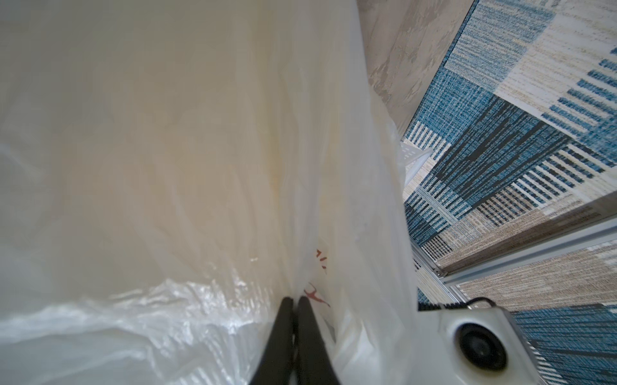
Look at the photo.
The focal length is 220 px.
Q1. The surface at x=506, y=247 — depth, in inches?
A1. Roughly 21.8 in

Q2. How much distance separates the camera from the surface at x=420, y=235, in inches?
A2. Roughly 31.8 in

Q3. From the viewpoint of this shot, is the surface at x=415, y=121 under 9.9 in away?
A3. No

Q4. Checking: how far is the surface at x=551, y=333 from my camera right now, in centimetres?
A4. Roughly 54.6 cm

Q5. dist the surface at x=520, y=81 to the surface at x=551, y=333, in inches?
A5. Roughly 23.6 in

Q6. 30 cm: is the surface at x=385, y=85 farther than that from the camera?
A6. Yes

